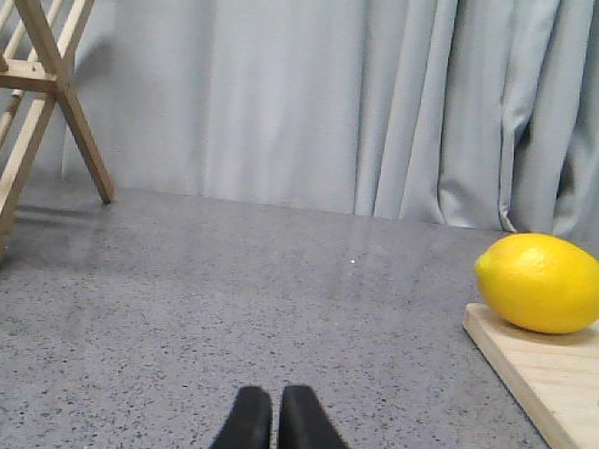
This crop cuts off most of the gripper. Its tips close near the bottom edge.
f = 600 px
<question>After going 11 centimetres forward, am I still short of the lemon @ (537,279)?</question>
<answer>yes</answer>
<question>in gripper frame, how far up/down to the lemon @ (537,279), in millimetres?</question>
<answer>down by 74</answer>
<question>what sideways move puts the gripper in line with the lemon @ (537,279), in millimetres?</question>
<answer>right by 167</answer>
